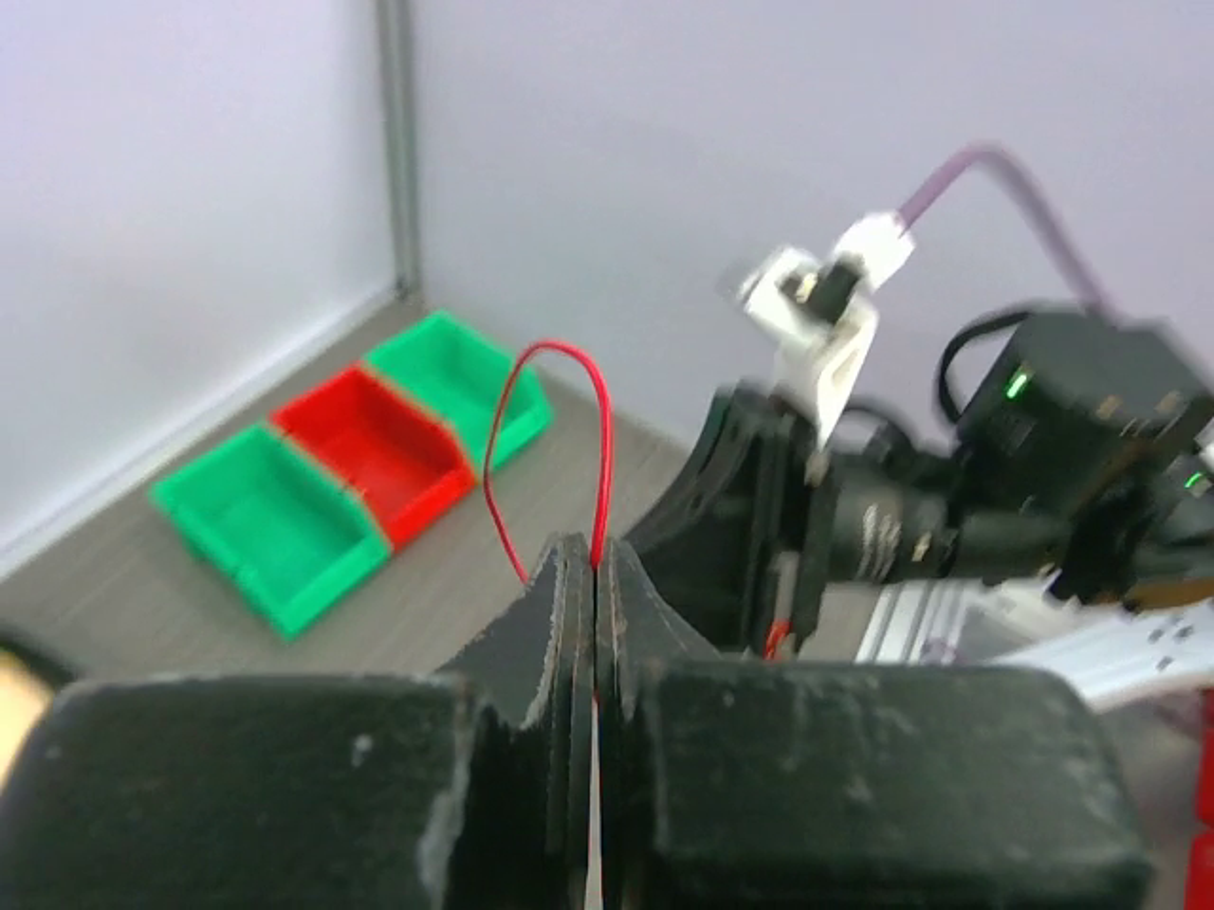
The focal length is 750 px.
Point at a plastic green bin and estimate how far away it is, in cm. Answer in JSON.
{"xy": [255, 503], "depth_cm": 74.9}
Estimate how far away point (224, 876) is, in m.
0.03
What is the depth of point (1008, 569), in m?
0.30
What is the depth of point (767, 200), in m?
0.70
